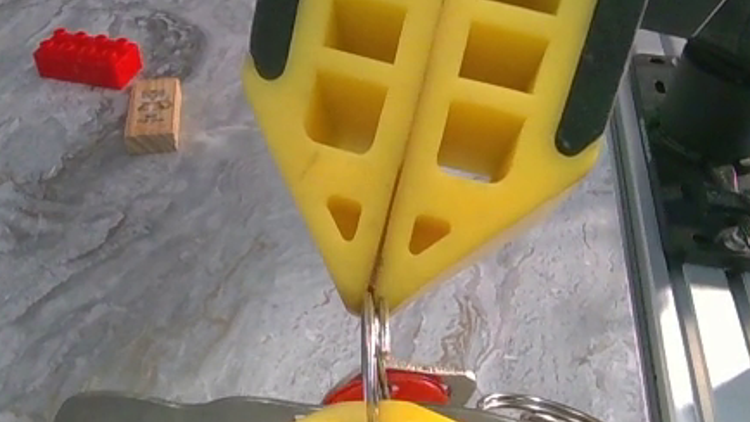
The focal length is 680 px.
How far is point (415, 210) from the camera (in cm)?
9.4
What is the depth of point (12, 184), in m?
0.39
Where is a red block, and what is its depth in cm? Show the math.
Position in the image: (102, 61)
Edge pixels: (37, 50), (141, 67)
Apparent size = √((141 − 37)² + (67 − 50)²) = 105 px
True size ≈ 6.9 cm
Distance from the camera = focal length × true size / apparent size = 680 × 6.9 / 105 = 44.7 cm
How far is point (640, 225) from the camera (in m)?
0.37
